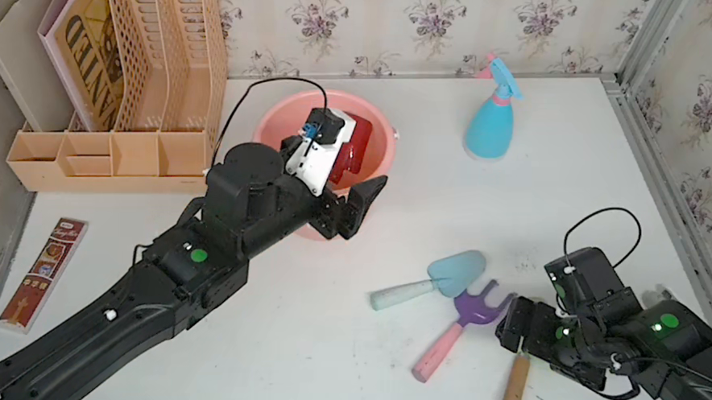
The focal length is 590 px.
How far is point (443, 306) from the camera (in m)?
0.917
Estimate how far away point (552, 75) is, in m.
1.273
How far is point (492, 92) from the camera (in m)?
1.010
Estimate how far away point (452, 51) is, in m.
1.230
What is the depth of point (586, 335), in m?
0.641
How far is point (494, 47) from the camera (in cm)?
123.1
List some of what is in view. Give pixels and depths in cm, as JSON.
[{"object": "blue pink spray bottle", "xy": [490, 136], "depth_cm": 110.0}, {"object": "purple rake pink handle", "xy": [469, 308], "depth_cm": 91.0}, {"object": "red brown flat box", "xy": [57, 249], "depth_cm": 95.8}, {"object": "pink yellow magazine", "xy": [80, 31], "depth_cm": 94.4}, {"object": "beige plastic file organizer", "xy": [174, 2], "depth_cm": 110.6}]
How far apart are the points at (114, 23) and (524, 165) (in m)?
0.787
